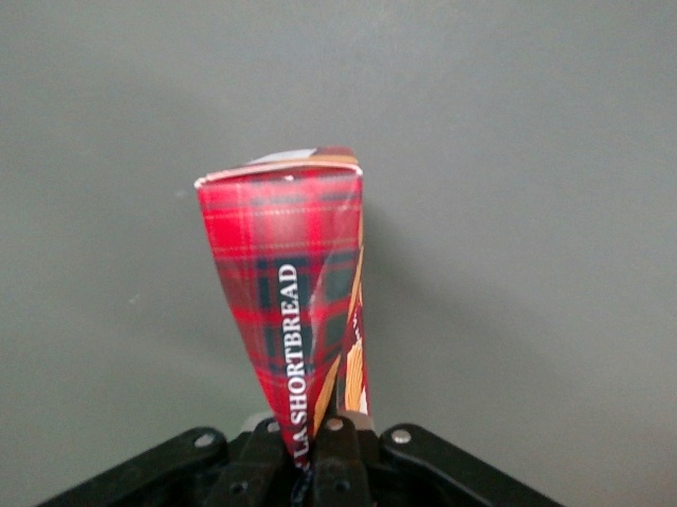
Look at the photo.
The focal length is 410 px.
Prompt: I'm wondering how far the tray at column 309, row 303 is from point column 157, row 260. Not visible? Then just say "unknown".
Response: unknown

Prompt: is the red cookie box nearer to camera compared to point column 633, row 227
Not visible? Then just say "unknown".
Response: yes

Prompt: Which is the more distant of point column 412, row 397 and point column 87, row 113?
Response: Point column 412, row 397 is more distant.

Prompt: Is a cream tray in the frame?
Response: no

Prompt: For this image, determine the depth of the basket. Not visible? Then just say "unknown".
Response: unknown

